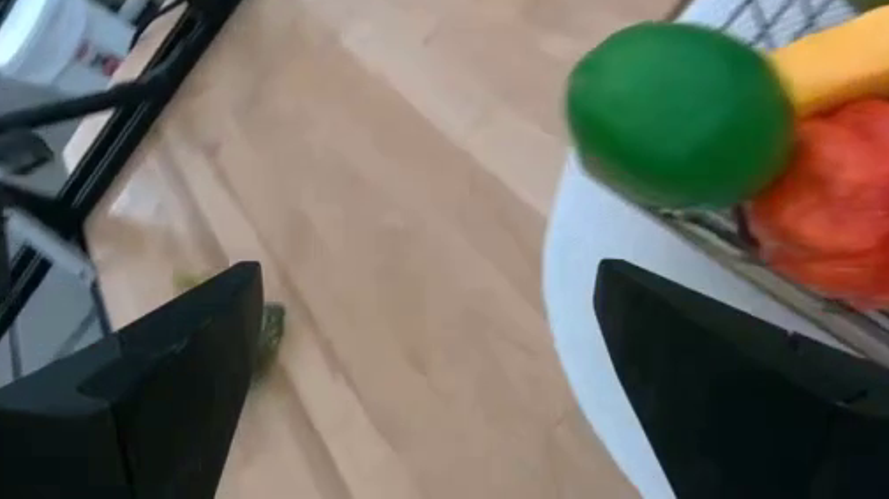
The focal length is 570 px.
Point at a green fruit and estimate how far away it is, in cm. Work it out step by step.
Pixel: (678, 104)
Opposite edges: (680, 25), (680, 207)
Apparent size = 207 - 25 = 182 px
True size ≈ 6.4 cm
Depth = focal length · true size / apparent size = 570 · 6.4 / 182 = 20.0 cm
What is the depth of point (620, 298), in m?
0.097
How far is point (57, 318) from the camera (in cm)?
250.0
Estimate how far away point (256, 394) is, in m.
0.489
